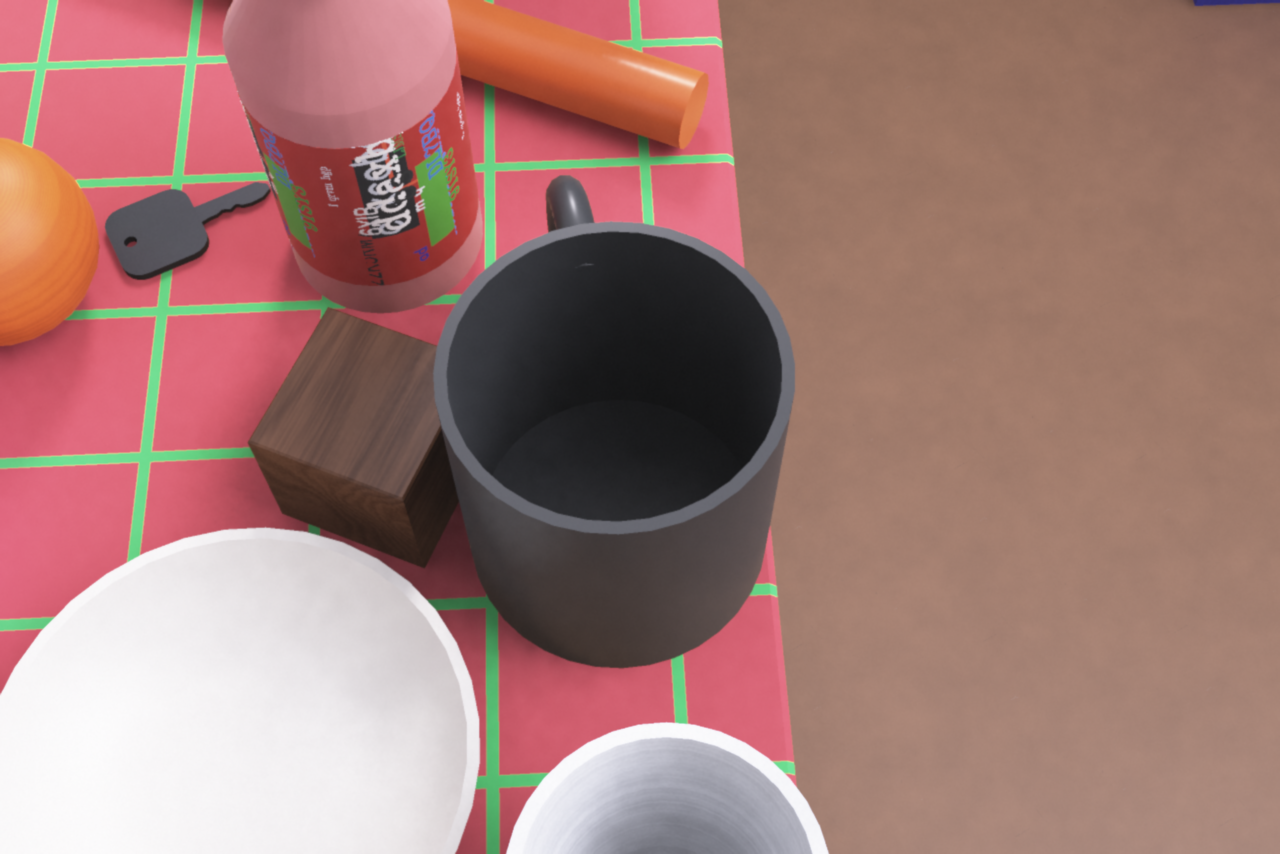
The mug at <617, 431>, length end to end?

11.6cm.

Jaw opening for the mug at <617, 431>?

8.0cm.

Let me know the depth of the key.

46.7cm.

